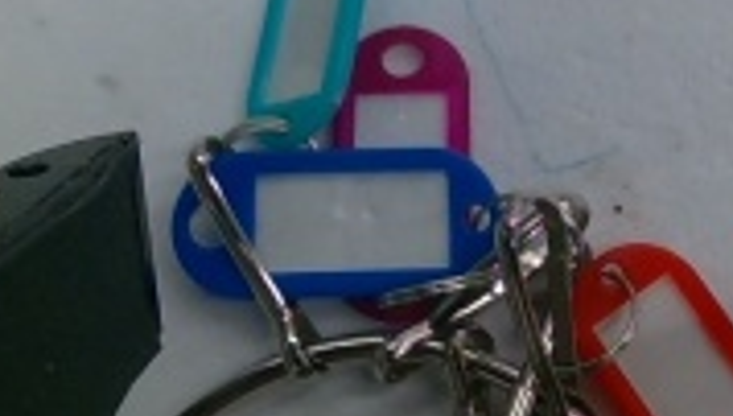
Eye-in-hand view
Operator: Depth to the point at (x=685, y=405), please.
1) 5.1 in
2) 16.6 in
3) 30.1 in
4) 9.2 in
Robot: 1) 5.1 in
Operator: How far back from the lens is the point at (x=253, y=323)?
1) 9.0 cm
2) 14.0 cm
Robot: 2) 14.0 cm
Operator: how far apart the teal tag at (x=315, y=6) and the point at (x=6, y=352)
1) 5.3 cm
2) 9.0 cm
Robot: 2) 9.0 cm
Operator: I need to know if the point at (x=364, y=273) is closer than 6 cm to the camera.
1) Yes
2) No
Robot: 2) No
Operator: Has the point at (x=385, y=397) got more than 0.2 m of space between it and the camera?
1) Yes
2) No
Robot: 2) No
